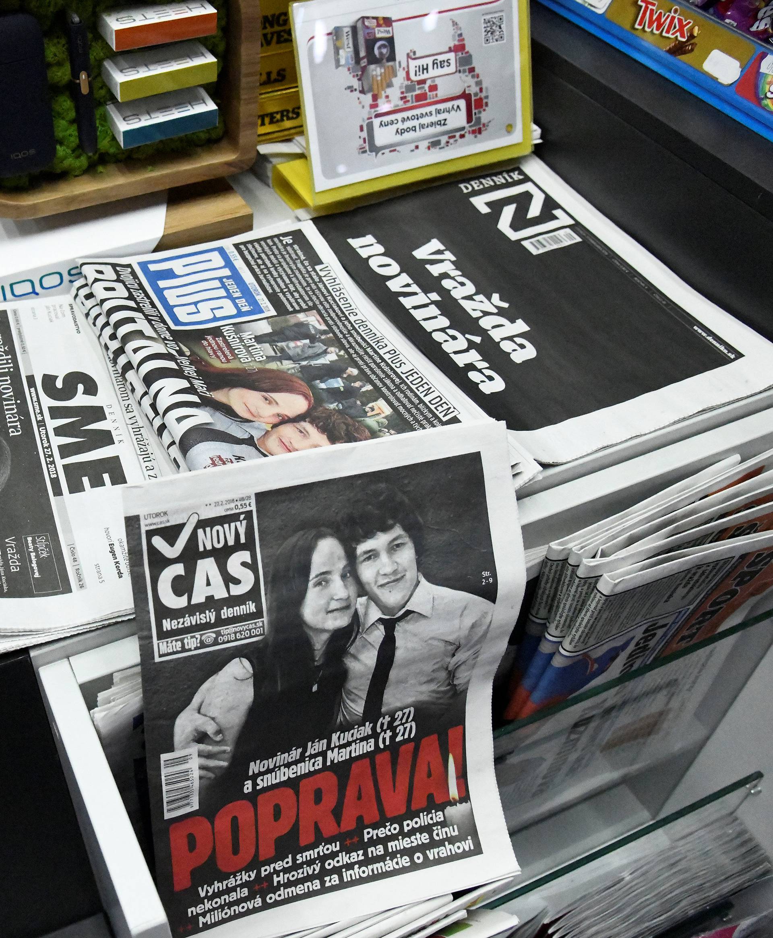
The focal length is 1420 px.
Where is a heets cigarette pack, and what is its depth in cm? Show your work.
Location: (160, 70)
Edges: (104, 79), (217, 60)
Apparent size = √((217 − 104)² + (79 − 60)²) = 115 px
Actual size ≈ 7.5 cm
Distance = focal length × actual size ÷ apparent size = 1420 × 7.5 ÷ 115 = 92.6 cm
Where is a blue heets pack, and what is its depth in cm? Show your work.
Location: (161, 116)
Edges: (110, 126), (217, 107)
Apparent size = √((217 − 110)² + (126 − 107)²) = 109 px
Actual size ≈ 7.2 cm
Distance = focal length × actual size ÷ apparent size = 1420 × 7.2 ÷ 109 = 93.8 cm
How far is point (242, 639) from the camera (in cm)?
76.5
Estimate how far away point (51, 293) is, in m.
0.95
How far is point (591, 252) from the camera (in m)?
1.02
